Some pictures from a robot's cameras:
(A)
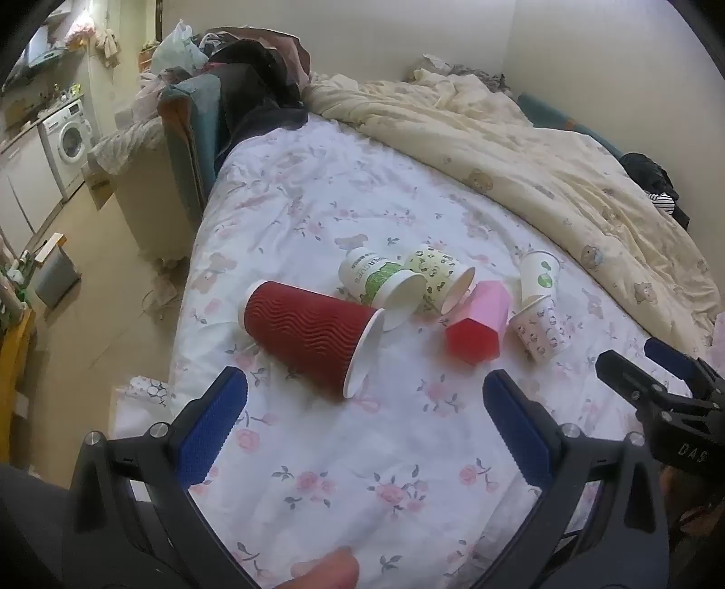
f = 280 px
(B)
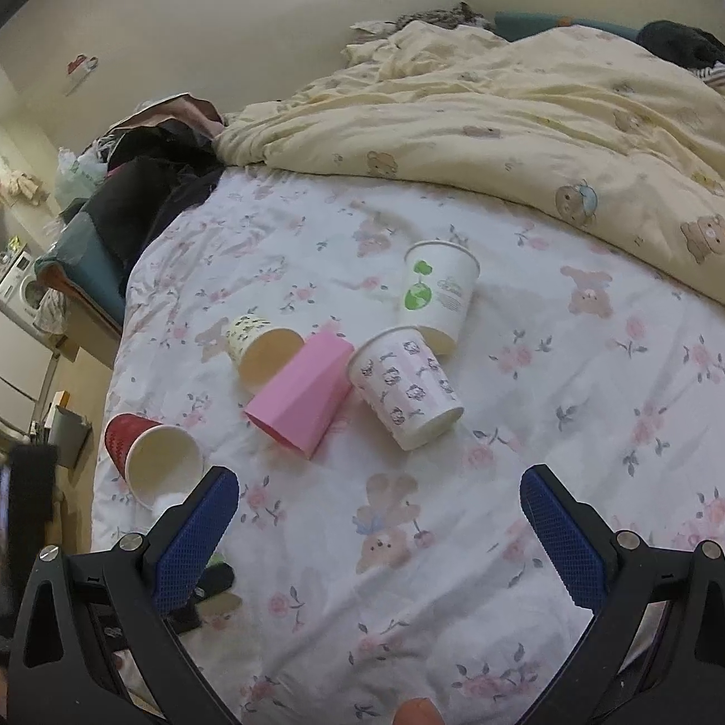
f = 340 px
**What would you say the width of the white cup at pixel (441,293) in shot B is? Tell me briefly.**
Best guess: 5.7 centimetres.

